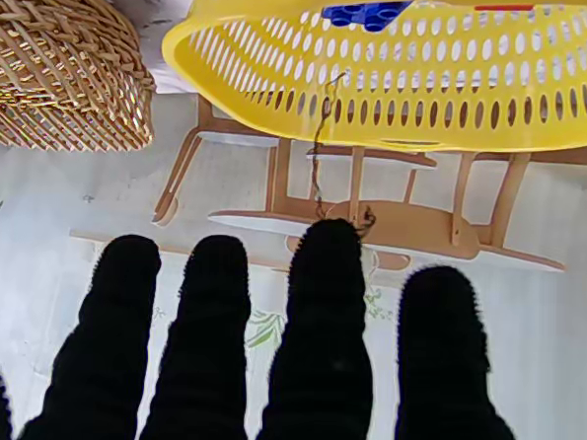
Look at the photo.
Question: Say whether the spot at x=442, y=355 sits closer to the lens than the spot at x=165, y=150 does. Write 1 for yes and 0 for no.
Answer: 1

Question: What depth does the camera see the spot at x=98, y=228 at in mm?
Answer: 781

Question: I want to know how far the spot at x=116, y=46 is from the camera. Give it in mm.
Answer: 295

